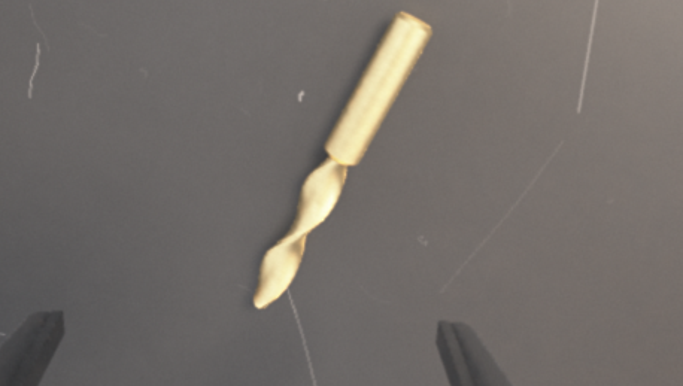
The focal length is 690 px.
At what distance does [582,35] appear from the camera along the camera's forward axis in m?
0.16

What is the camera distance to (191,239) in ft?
0.61

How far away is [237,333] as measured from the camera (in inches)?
7.68

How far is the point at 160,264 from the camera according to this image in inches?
7.53

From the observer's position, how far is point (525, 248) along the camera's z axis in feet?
0.57

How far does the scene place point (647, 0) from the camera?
0.502 feet
